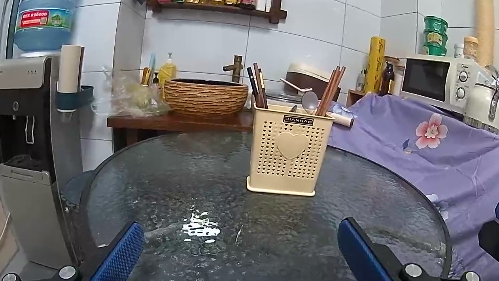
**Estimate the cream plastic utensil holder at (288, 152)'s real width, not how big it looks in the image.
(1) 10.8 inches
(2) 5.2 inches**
(2)

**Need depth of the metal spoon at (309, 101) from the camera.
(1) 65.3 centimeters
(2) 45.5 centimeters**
(2)

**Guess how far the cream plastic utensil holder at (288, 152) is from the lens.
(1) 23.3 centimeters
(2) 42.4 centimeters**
(2)

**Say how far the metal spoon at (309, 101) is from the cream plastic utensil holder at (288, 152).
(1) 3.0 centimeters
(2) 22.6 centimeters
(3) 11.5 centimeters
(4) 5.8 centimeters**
(3)

